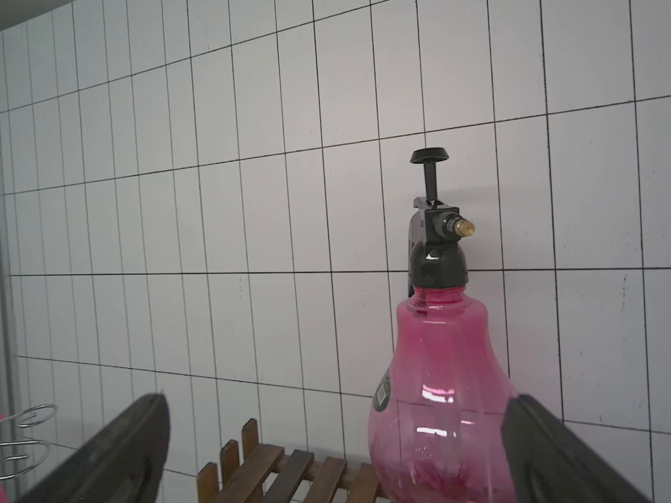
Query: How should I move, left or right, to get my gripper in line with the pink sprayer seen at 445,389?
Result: In this image, the pink sprayer seen at 445,389 sits on the gripper's right.
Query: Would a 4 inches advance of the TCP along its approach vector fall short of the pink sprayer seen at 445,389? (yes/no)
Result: yes
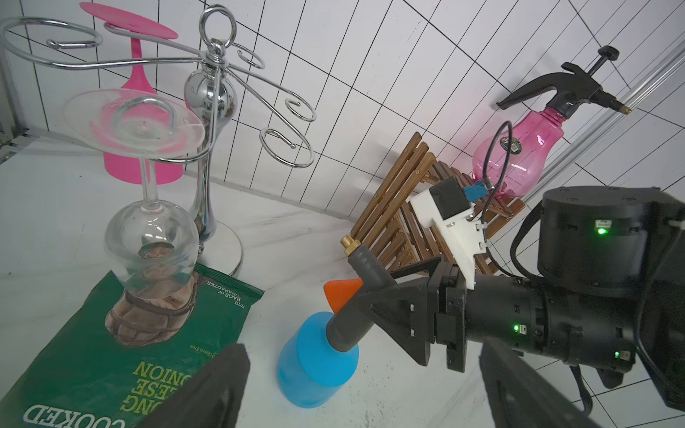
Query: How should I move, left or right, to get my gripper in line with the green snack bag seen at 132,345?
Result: In this image, the green snack bag sits on the gripper's left.
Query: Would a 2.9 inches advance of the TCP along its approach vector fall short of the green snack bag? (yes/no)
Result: yes
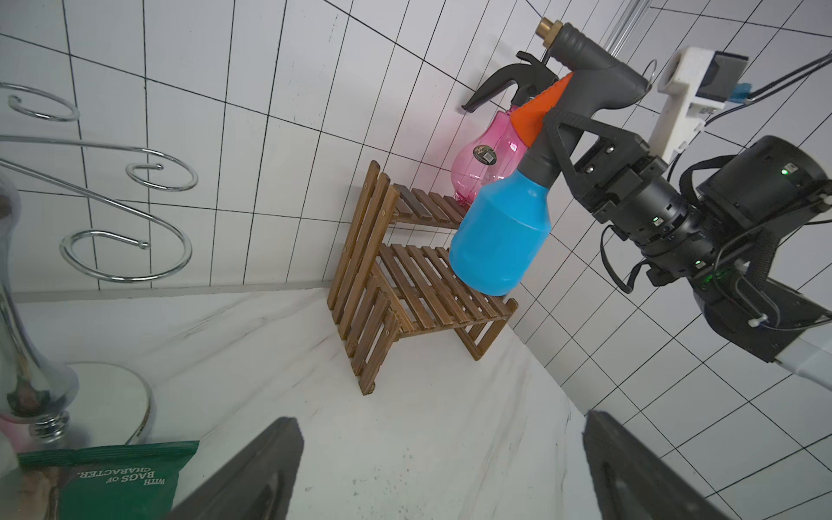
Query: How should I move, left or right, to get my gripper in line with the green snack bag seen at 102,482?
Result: In this image, the green snack bag sits on the gripper's left.
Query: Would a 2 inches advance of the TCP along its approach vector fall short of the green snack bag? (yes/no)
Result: yes
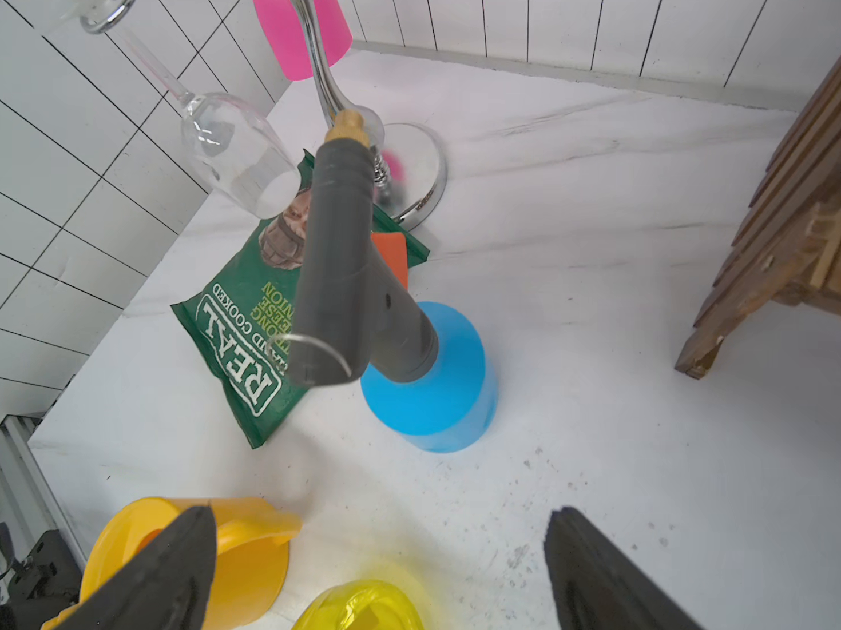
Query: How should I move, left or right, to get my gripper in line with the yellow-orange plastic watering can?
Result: In this image, the yellow-orange plastic watering can sits on the gripper's left.
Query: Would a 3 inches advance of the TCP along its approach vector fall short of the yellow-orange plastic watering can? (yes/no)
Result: yes
